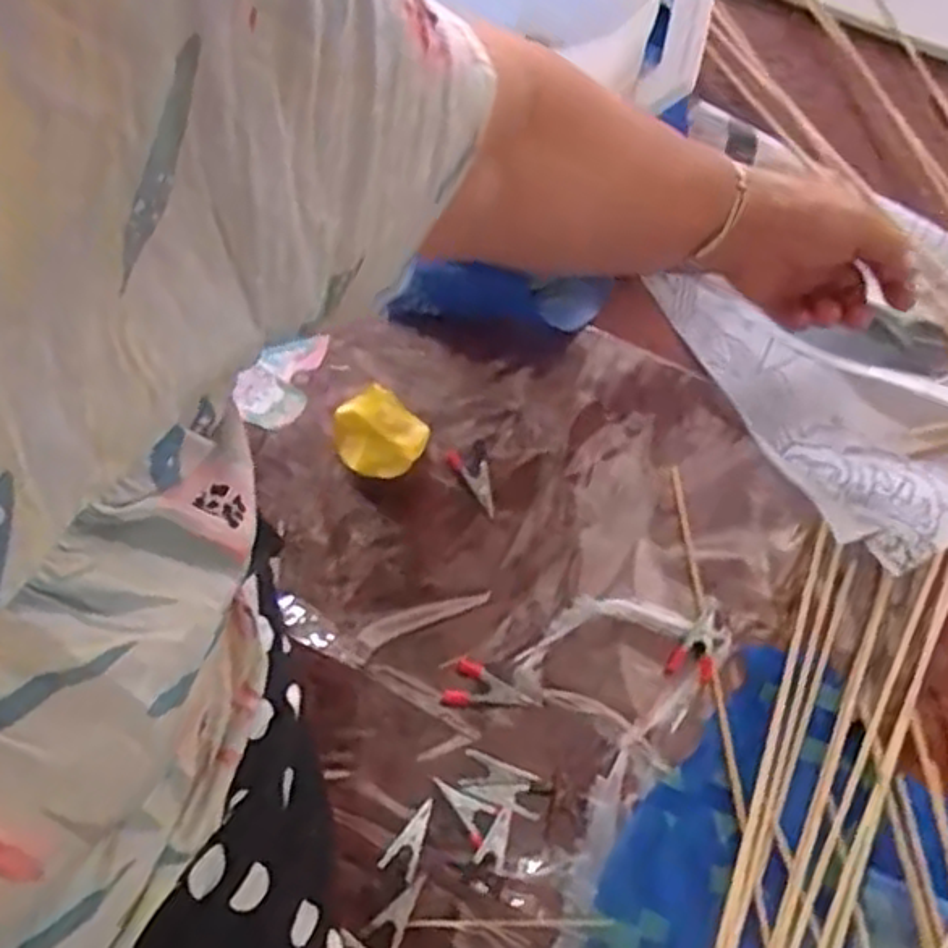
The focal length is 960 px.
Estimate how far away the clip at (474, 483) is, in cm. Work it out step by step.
Endpoints: (472, 446), (493, 517)
Real size ≈ 4.6 cm
Size in pixels = √((493 − 472)² + (517 − 446)²) = 74 px
Depth = focal length × real size ÷ size in pixels = 960 × 4.6 ÷ 74 = 59.7 cm
